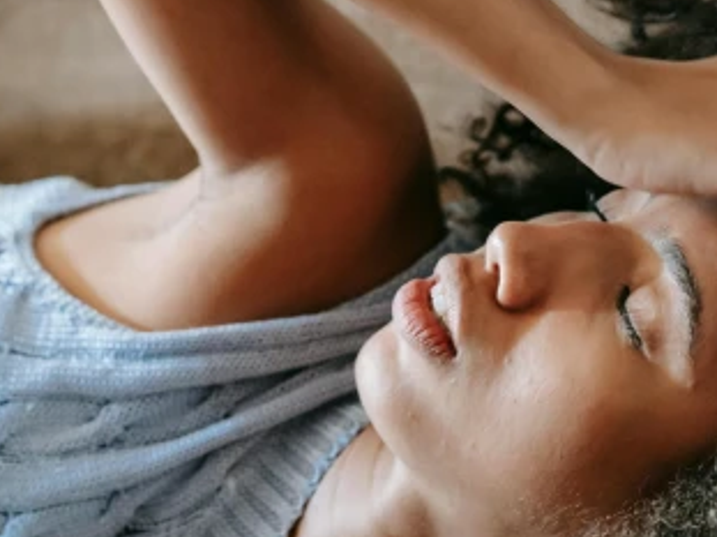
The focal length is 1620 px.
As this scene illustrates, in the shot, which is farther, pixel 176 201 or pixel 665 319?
pixel 176 201

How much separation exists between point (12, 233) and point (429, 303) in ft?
1.13

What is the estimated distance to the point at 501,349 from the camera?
908mm

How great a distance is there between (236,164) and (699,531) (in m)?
0.37

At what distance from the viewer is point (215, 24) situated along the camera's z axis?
101 cm

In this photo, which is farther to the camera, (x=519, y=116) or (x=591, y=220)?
(x=519, y=116)

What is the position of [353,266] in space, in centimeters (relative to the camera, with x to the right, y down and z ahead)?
(0, 0, 109)

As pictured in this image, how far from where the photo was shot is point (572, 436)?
0.90m

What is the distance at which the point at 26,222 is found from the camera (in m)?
1.14

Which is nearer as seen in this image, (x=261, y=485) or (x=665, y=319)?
(x=665, y=319)

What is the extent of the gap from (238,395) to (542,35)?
1.06ft

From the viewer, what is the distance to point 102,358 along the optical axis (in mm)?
1058

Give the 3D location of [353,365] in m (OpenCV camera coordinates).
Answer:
(0.00, 0.06, 1.09)

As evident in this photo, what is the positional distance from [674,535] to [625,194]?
0.71ft

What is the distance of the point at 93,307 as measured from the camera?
109 cm

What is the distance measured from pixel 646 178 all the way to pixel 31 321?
0.42 metres

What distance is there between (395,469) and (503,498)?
101 mm

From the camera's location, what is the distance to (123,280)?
1.10 meters

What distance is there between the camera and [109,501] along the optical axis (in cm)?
105

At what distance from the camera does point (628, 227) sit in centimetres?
96

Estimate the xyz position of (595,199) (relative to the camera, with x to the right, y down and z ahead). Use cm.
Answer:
(15, -4, 106)
